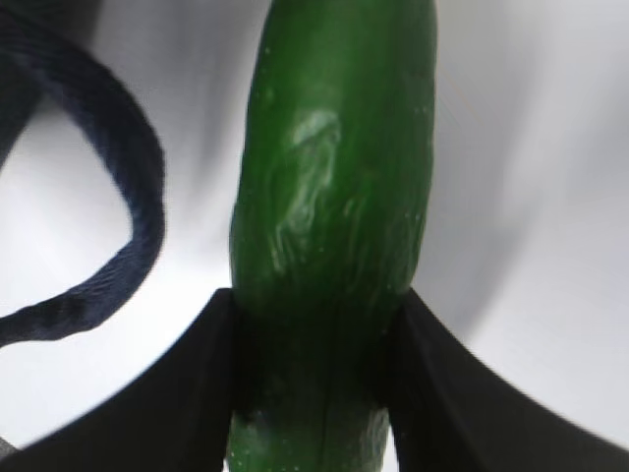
Question: Camera distance of the cucumber located at [334, 197]? I need it in cm. Number only.
Answer: 8.7

Question: Do you think point [238, 142] or point [514, 184] is closer to the camera?
Answer: point [514, 184]

Question: From the camera, how far is point [332, 451]? I need it in cm. Number only.
Answer: 10.6

Question: depth of point [600, 406]
I need it in cm. Number only.
Answer: 17.7

Question: Compute the depth of point [123, 390] in camera coordinates. I need it in cm. Number only.
Answer: 7.5

Question: Camera-wise, point [507, 179] or point [283, 90], which is closer?
Answer: point [283, 90]

